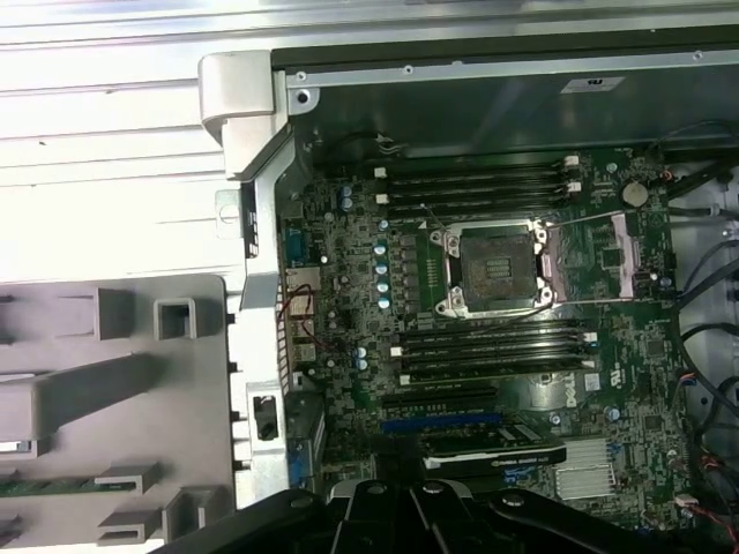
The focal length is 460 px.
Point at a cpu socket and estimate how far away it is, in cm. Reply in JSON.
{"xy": [497, 260], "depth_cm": 35.9}
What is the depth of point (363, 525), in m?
0.094
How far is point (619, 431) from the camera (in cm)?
35.8
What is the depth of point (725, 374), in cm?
37.5
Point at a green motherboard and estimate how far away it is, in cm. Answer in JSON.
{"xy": [480, 300], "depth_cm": 35.7}
